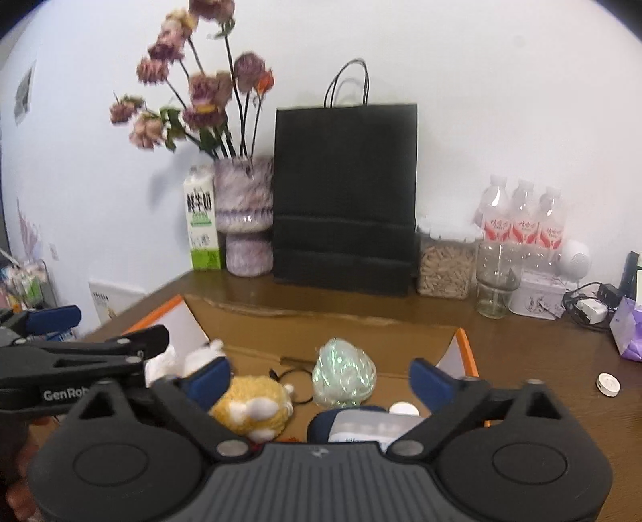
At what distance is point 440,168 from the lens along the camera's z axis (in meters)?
0.509

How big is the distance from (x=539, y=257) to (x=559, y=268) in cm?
5.8

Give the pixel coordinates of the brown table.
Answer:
[534, 353]

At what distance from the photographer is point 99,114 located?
683 mm

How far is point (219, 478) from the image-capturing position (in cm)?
4.4

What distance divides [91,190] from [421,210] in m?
1.106

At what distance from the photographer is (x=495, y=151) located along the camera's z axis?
0.458 metres

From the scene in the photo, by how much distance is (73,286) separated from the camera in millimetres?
1103

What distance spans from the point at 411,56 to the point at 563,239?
1.548 feet

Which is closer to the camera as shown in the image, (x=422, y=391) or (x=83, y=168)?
(x=422, y=391)

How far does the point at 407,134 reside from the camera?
15.80 inches

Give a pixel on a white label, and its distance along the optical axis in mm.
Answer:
(361, 428), 166 mm

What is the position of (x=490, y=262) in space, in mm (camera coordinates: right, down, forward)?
(284, -47, 446)

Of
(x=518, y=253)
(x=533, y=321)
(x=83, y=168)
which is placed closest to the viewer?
(x=533, y=321)

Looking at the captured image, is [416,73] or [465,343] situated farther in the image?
[416,73]

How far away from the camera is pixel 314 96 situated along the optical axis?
0.518 meters

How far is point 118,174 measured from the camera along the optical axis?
0.751m

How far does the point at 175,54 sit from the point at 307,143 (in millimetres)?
289

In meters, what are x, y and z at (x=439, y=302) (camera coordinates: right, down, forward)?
(0.204, 0.022, 0.489)

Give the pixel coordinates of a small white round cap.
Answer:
(403,409)

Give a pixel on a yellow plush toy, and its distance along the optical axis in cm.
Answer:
(251,406), 21.9 cm

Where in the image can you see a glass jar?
(496, 280)
